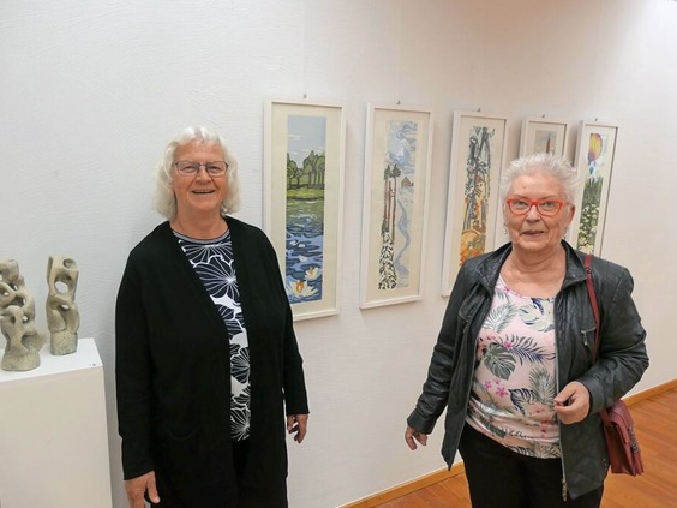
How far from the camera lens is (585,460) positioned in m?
1.42

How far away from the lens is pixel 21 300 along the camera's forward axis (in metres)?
1.41

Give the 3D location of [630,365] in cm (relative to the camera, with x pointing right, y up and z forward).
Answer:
(79, -30, 143)

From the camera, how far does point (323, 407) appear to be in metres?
2.30

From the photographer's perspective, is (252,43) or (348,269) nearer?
(252,43)

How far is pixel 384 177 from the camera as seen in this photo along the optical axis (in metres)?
2.25

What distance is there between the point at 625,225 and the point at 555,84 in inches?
44.5

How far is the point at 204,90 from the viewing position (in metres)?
1.79

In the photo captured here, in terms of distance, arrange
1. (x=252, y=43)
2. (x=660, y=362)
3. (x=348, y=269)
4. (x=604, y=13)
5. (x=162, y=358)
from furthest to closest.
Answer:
(x=660, y=362), (x=604, y=13), (x=348, y=269), (x=252, y=43), (x=162, y=358)

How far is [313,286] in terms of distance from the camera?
7.04 feet

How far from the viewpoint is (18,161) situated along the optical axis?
154 centimetres

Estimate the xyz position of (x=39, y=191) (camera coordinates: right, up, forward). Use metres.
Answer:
(-0.92, 0.19, 1.58)

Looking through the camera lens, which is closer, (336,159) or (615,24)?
(336,159)

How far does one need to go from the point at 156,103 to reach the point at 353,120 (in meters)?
0.79

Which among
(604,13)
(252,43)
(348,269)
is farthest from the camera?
(604,13)

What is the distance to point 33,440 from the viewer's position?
1352mm

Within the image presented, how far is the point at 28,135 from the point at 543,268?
1572 millimetres

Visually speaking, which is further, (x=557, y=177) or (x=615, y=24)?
(x=615, y=24)

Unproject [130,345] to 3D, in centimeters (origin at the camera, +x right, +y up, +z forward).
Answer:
(-58, -25, 143)

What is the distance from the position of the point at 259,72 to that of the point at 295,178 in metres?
0.41

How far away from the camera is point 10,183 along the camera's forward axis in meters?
1.53

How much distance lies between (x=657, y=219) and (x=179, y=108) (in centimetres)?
322

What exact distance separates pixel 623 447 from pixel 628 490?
5.27 feet
